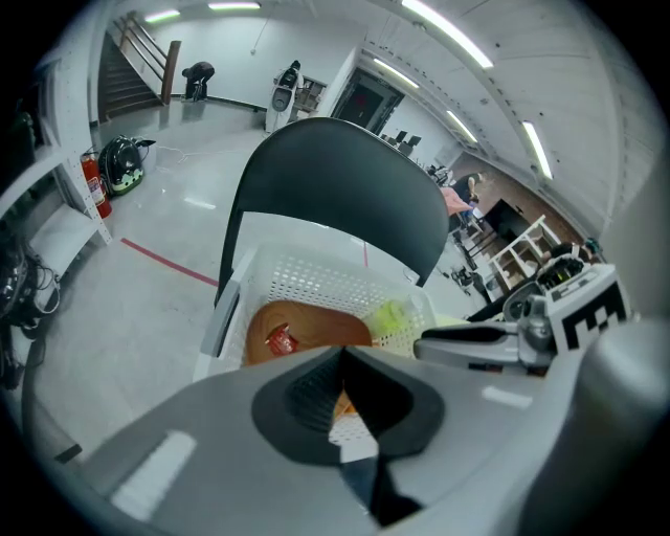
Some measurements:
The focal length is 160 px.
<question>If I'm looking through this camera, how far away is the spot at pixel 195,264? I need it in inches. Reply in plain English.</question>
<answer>In camera coordinates, the spot at pixel 195,264 has a depth of 26.3 in.</answer>
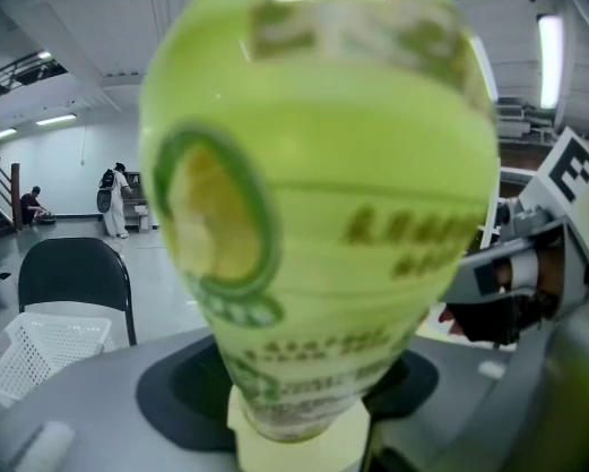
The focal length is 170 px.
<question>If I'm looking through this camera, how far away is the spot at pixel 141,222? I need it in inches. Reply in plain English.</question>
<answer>In camera coordinates, the spot at pixel 141,222 has a depth of 111.1 in.</answer>
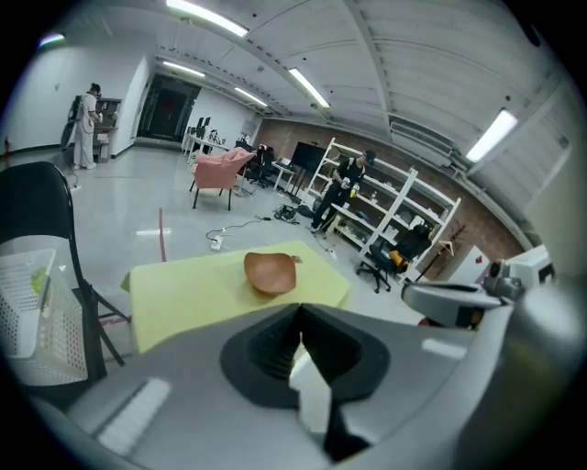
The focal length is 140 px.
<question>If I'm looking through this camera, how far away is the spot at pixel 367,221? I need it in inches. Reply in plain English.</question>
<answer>In camera coordinates, the spot at pixel 367,221 has a depth of 112.6 in.</answer>
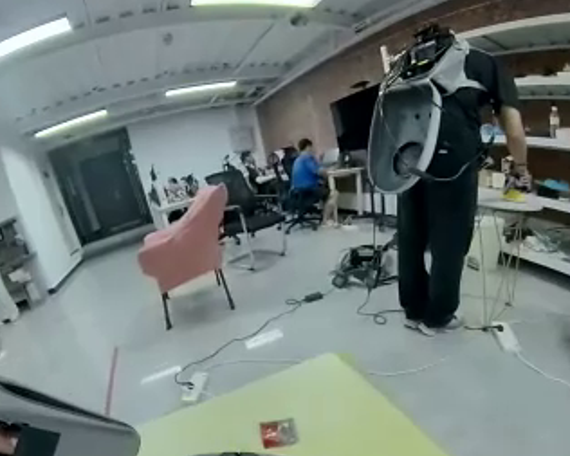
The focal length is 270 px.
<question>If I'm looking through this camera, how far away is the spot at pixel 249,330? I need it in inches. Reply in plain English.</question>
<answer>In camera coordinates, the spot at pixel 249,330 has a depth of 60.8 in.</answer>
